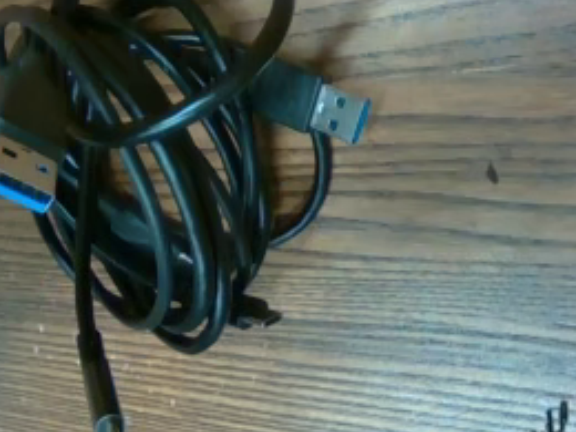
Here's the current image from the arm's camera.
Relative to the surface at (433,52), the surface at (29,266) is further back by 7.5 cm.
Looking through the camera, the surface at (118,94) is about 16.6 cm away.
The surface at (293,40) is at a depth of 20.2 cm.
